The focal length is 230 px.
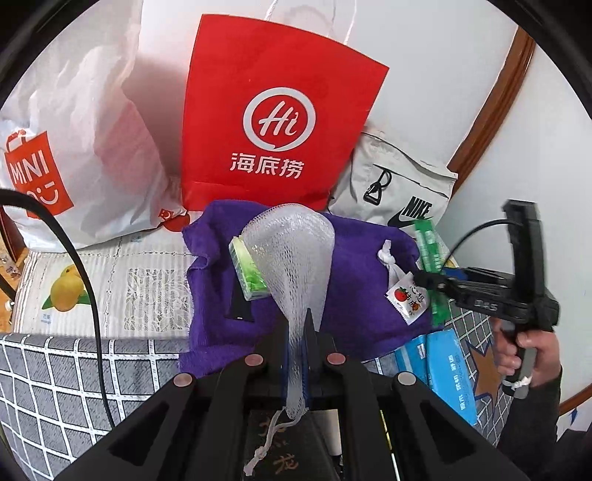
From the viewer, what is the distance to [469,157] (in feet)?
1.620

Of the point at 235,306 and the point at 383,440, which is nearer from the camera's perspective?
the point at 383,440

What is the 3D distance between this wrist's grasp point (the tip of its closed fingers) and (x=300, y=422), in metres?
0.088

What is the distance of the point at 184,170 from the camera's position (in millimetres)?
259

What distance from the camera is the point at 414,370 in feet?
0.746

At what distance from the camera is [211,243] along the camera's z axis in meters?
0.244

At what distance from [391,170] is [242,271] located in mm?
291

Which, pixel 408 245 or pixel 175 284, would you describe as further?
pixel 408 245

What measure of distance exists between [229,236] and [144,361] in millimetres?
191

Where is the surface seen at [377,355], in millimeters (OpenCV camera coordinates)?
(107, 123, 253)

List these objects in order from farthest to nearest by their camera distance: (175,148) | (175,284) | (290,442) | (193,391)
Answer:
(175,148)
(175,284)
(290,442)
(193,391)

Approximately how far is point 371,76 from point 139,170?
29.3 cm

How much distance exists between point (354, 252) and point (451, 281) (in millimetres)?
188

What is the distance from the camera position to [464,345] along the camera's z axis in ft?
1.041

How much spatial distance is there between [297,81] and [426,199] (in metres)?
0.341

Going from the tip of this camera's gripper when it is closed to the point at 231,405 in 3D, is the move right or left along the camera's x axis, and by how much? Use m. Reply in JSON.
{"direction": "left", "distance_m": 0.017}

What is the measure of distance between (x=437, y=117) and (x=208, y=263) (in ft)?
2.030

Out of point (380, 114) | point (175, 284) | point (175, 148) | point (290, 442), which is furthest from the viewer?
point (380, 114)

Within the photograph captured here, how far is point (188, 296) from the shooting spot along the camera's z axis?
0.234 metres

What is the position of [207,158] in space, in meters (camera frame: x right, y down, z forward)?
(-0.106, -0.124, 0.253)

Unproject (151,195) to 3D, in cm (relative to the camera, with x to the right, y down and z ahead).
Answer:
(-17.6, -7.8, 23.7)

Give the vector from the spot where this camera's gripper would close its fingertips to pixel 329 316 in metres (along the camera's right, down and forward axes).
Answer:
(0.046, 0.038, 0.139)

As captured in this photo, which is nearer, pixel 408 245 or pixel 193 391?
pixel 193 391

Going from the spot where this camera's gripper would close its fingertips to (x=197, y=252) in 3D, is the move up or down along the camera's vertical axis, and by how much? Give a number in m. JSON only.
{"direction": "up", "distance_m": 0.040}

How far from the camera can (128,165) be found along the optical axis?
0.178 meters

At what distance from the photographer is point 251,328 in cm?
22.9

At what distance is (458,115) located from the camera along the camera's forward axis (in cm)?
41.0
